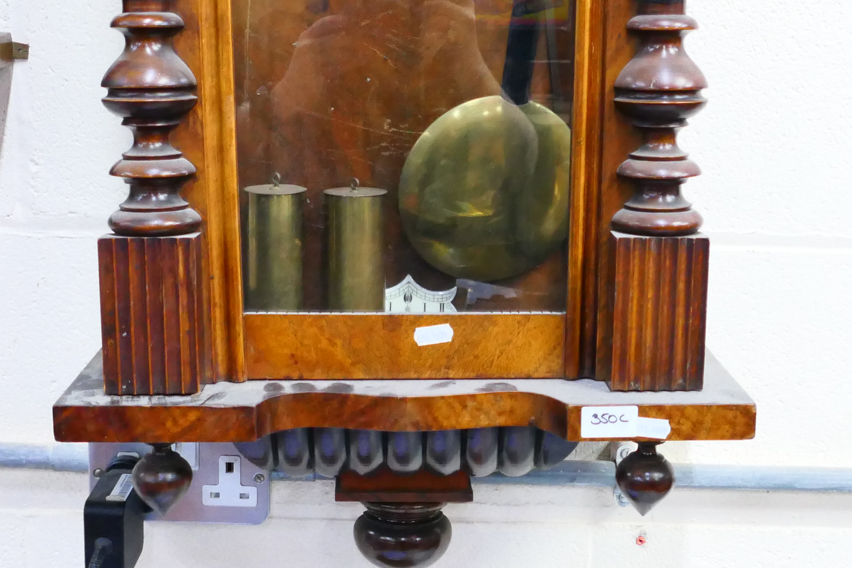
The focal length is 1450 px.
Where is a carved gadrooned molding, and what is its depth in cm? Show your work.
Location: (410, 452)
Edge pixels: (241, 449), (576, 444)
Size in the image = √((576 − 241)² + (449 − 444)²) = 335 px
Real size ≈ 23.6 cm
Distance = focal length × real size ÷ size in the image = 1450 × 23.6 ÷ 335 = 102.1 cm
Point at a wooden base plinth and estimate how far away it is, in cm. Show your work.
Location: (151, 314)
Edge pixels: (149, 238), (152, 393)
Size in the image = √((152 − 149)² + (393 − 238)²) = 155 px
Real size ≈ 10.3 cm
Distance = focal length × real size ÷ size in the image = 1450 × 10.3 ÷ 155 = 96.4 cm
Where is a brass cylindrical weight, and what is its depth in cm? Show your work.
Location: (274, 247)
Edge pixels: (271, 310), (276, 184)
Size in the image = √((276 − 271)² + (310 − 184)²) = 126 px
Real size ≈ 8.7 cm
Distance = focal length × real size ÷ size in the image = 1450 × 8.7 ÷ 126 = 100.1 cm
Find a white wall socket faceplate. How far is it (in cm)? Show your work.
Location: (206, 483)
Edge pixels: (89, 450), (267, 500)
Size in the image = √((267 − 89)² + (500 − 450)²) = 185 px
Real size ≈ 15.6 cm
Distance = focal length × real size ÷ size in the image = 1450 × 15.6 ÷ 185 = 122.3 cm
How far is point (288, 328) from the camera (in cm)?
99.9
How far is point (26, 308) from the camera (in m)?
1.219
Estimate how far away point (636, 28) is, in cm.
94.5
